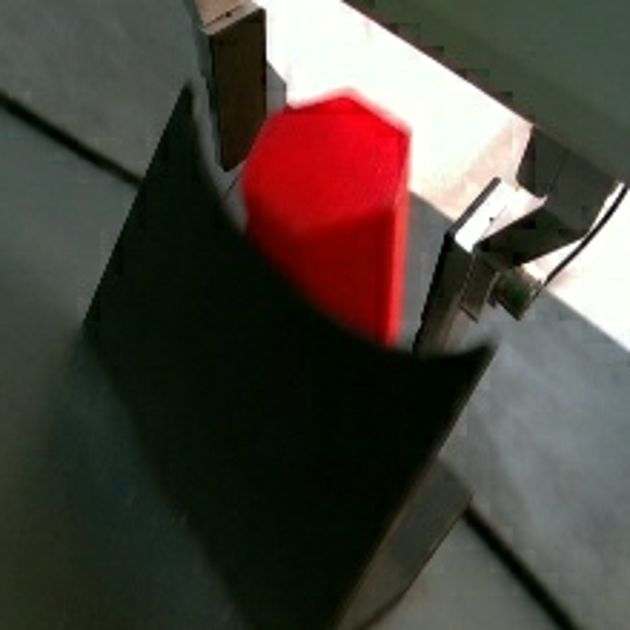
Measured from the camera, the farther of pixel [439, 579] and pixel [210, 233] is pixel [439, 579].
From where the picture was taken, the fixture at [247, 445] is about 12 cm away.
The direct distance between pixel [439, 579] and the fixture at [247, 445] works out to 13 cm.
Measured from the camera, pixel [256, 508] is 11 cm away.
